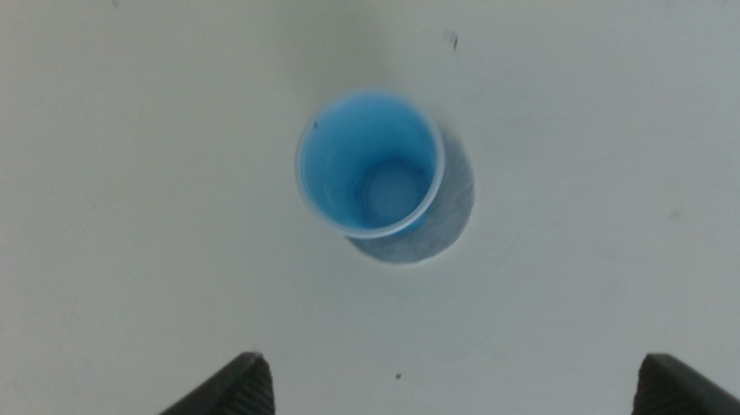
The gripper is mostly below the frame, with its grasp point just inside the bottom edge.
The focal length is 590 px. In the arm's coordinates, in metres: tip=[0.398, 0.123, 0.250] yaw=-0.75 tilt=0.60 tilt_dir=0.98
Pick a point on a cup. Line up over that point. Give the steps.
Cup: pixel (370, 161)
Where the gripper would land: (478, 392)
Gap right in the picture ≈ -0.061 m
Gap up in the picture ≈ 0.136 m
Picture right, in the arm's axes = (cos(yaw), sin(yaw)) = (cos(-0.75), sin(-0.75)) = (0.732, -0.682)
Picture up, in the arm's axes = (-sin(yaw), cos(yaw)) = (0.682, 0.732)
Move = gap right × picture right + gap up × picture up = -0.061 × (0.732, -0.682) + 0.136 × (0.682, 0.732) = (0.048, 0.141) m
New position = tip + move = (0.398, 0.123) + (0.048, 0.141) = (0.446, 0.264) m
Distance to move = √(0.048² + 0.141²) = 0.149 m
Lined up before moving (within 0.02 m)? 0.149 ≥ 0.02, so no
